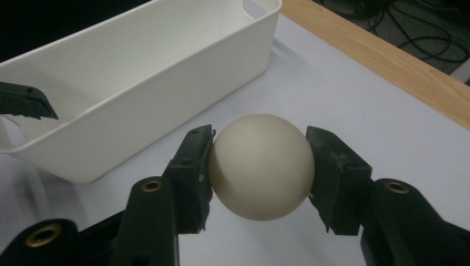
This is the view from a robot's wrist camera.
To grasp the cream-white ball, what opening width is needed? Approx. 3.8 cm
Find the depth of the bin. Approx. 29.6 cm
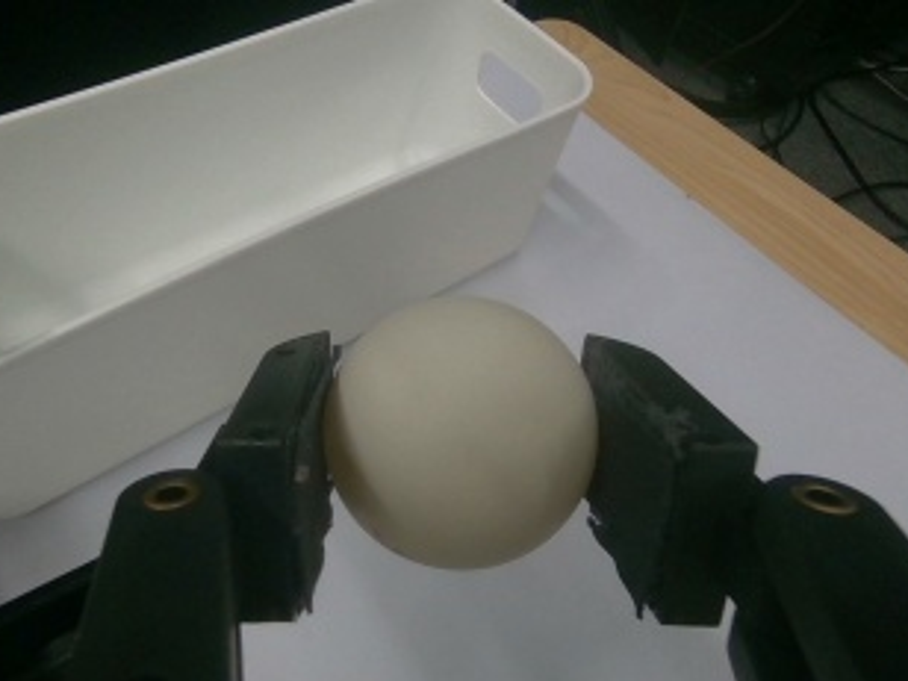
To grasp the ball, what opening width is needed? Approx. 3.6 cm
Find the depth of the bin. Approx. 27.0 cm
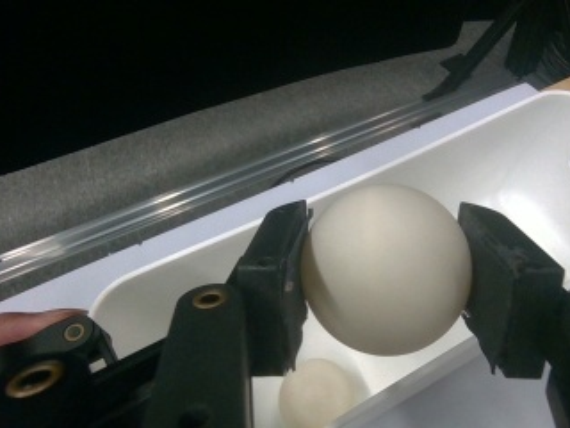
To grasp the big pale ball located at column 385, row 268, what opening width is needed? Approx. 3.7 cm
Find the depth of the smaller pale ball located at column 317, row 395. Approx. 22.5 cm
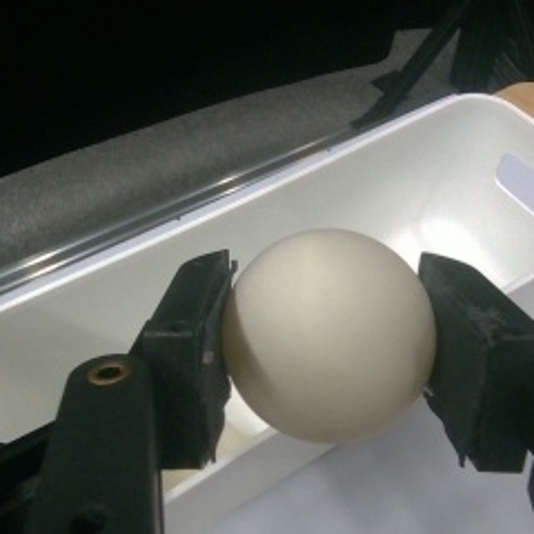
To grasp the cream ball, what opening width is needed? Approx. 3.7 cm
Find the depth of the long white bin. Approx. 28.8 cm
